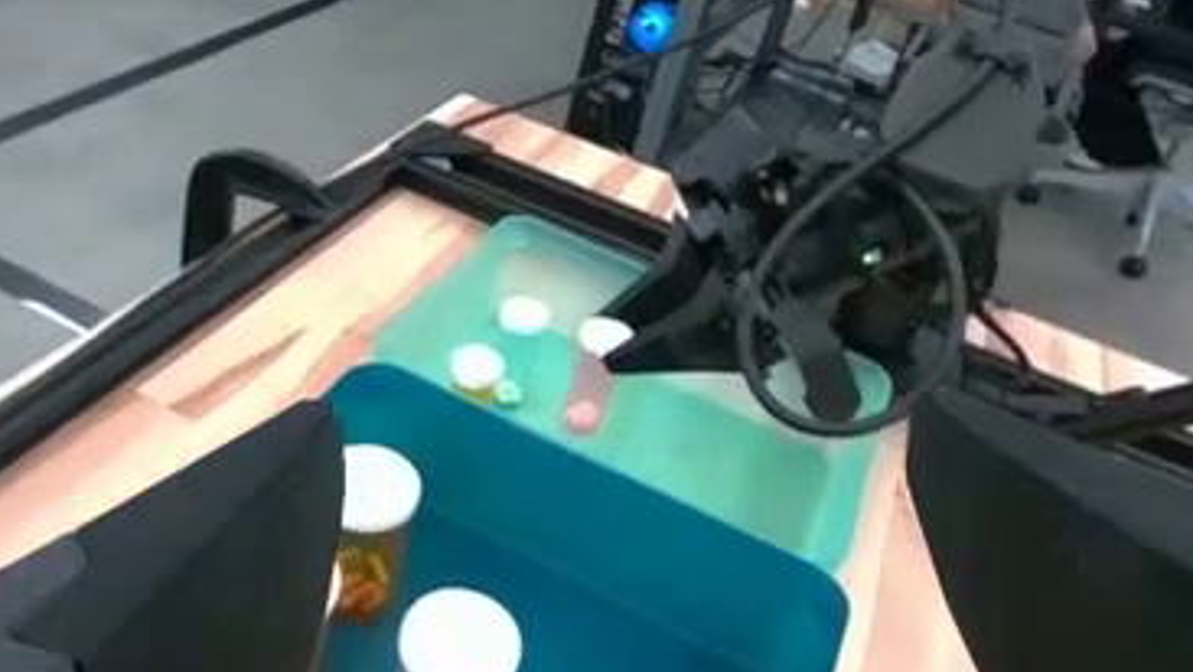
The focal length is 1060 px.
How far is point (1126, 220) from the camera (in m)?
3.563
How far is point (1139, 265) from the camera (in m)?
3.216
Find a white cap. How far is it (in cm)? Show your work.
Position in the image: (461, 637)
Edge pixels: (399, 645), (519, 645)
Apparent span = 519 - 399 = 120 px
Real span ≈ 4.6 cm
Distance = focal length · real span / apparent span = 1060 · 4.6 / 120 = 40.6 cm
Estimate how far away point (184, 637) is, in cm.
7.0
